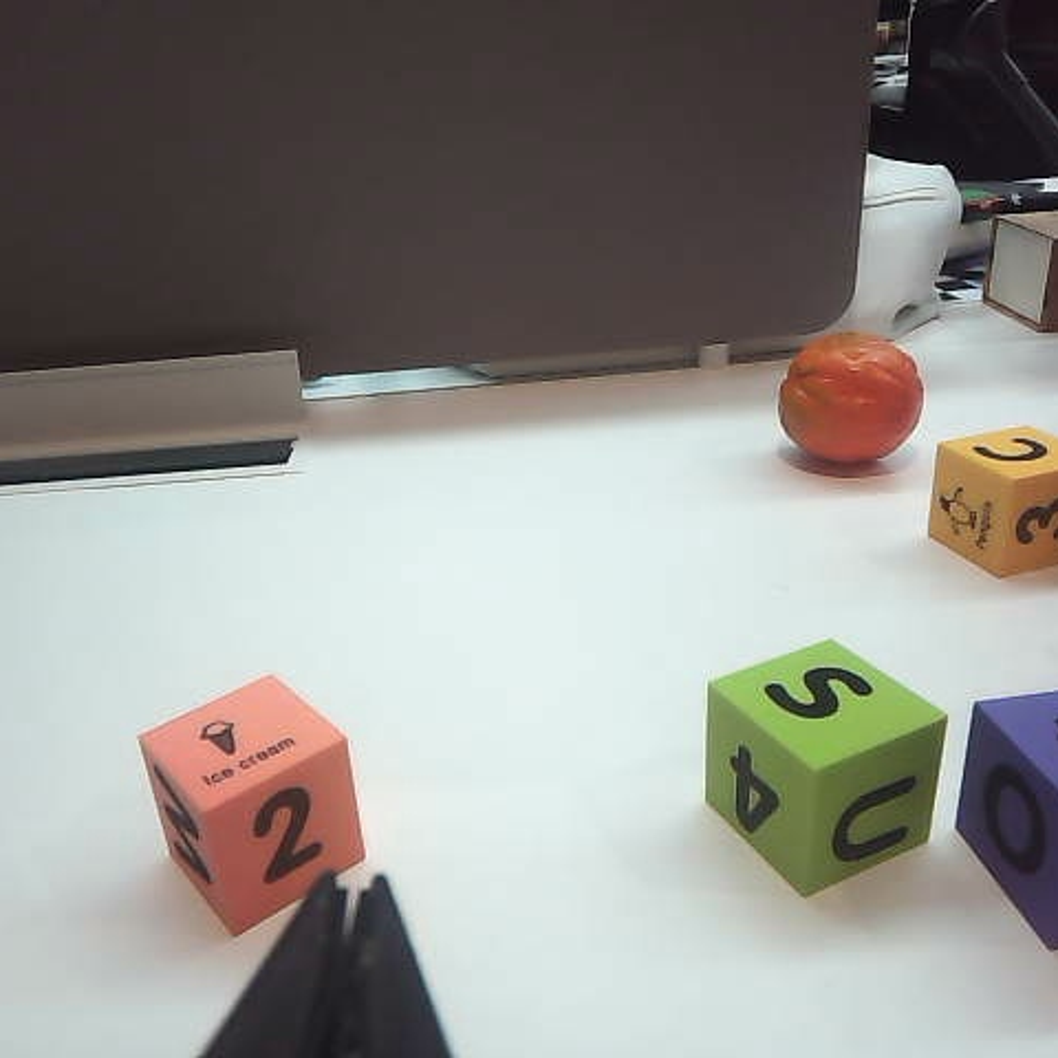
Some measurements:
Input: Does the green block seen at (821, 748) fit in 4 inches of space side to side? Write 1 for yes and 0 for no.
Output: 1
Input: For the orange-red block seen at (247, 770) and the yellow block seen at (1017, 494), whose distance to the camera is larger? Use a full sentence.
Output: Measured from the camera, the farther of the orange-red block seen at (247, 770) and the yellow block seen at (1017, 494) is the yellow block.
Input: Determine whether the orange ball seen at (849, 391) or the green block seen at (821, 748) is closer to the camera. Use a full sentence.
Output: In this photo, of the orange ball seen at (849, 391) and the green block seen at (821, 748), the one closer to the camera is the green block.
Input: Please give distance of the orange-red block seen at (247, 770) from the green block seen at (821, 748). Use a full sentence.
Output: A straight line from the orange-red block seen at (247, 770) to the green block seen at (821, 748) would be 6.8 inches long.
